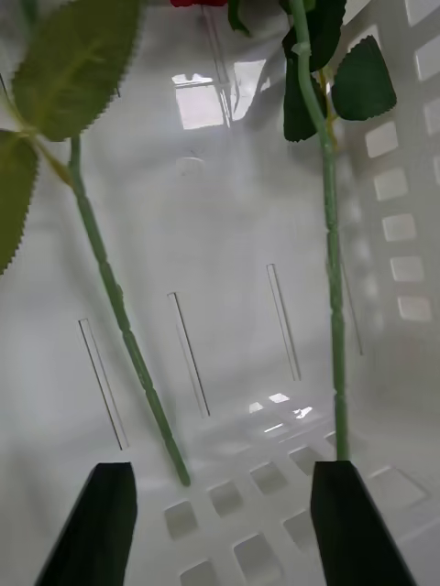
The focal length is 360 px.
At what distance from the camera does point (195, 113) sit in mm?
189

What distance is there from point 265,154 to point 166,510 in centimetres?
19.9

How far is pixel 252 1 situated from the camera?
0.637 ft

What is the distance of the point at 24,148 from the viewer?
0.492ft

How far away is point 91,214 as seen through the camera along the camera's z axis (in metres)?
0.175

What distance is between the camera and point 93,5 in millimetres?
123

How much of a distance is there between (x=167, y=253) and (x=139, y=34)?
0.354 feet

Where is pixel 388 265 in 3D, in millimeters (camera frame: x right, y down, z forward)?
(99, -17, 206)

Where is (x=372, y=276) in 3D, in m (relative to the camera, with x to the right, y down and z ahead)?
(0.093, -0.010, 0.212)

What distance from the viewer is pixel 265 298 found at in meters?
0.204

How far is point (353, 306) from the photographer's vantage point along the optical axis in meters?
0.215

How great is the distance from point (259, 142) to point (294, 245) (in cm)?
6.1

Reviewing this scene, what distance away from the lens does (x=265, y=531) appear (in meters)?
0.165

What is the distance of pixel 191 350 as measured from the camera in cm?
19.5

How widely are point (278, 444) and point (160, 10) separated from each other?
0.242 metres

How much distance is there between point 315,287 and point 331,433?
85 mm

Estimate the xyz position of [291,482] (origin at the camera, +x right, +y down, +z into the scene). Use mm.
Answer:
(40, 99, 189)

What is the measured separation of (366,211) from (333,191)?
0.022m
